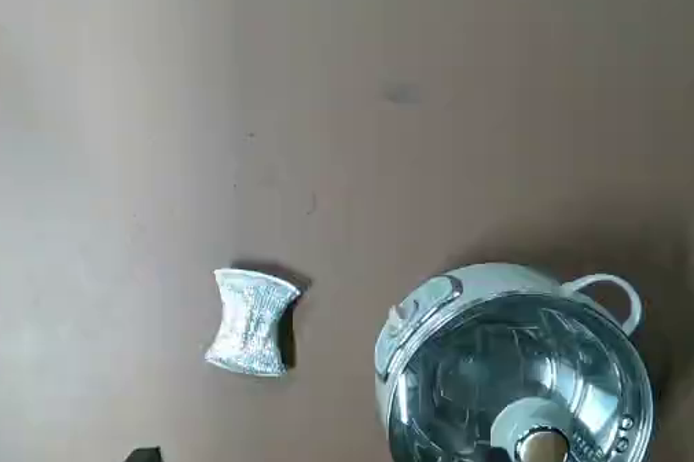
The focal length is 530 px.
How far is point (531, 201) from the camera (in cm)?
57.5
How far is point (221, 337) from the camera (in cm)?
59.9
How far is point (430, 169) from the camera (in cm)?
56.9
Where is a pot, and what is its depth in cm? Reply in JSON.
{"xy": [498, 356], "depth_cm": 59.2}
